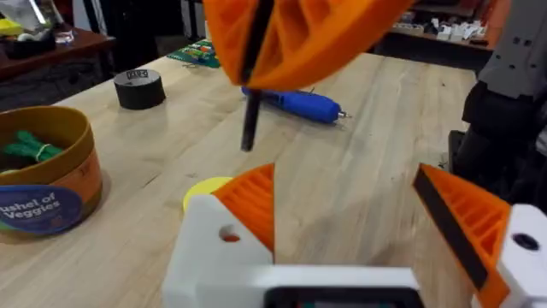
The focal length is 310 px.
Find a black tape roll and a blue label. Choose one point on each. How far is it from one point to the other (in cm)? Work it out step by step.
Black tape roll: pixel (139, 86), depth: about 57.0 cm
Blue label: pixel (40, 208), depth: about 31.4 cm
Difference across the image: about 18.0 cm
Depth difference = 57.0 - 31.4 = 25.6 cm
Straight-line distance = sqrt(difference across the image^2 + depth difference^2) = sqrt(18.0^2 + 25.6^2) = 31.3 cm
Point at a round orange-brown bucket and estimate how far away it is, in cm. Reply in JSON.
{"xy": [52, 188], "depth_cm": 30.9}
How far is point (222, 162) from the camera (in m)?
0.47
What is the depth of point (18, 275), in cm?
30.7
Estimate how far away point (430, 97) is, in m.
0.68
